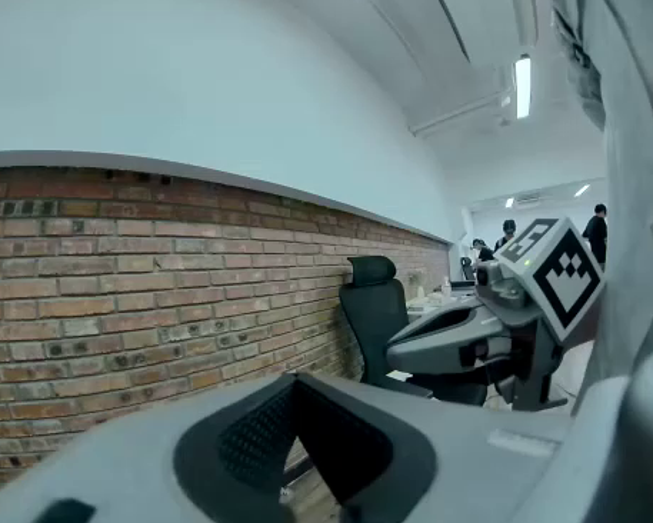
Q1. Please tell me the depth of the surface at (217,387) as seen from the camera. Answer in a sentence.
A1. Looking through the camera, the surface at (217,387) is about 642 mm away.

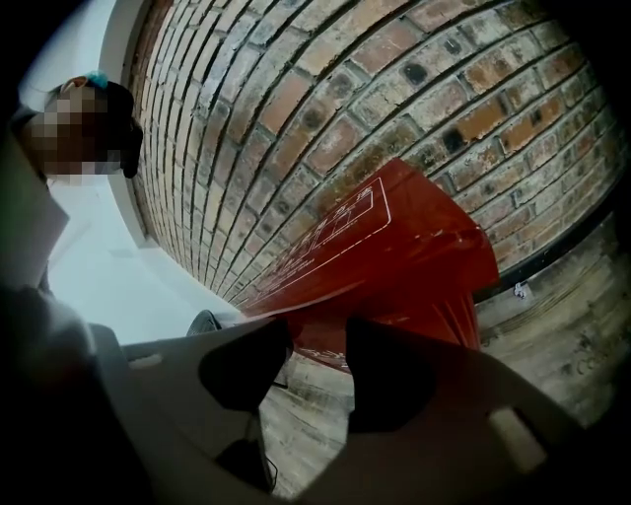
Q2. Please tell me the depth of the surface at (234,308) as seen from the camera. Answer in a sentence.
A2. Looking through the camera, the surface at (234,308) is about 1107 mm away.

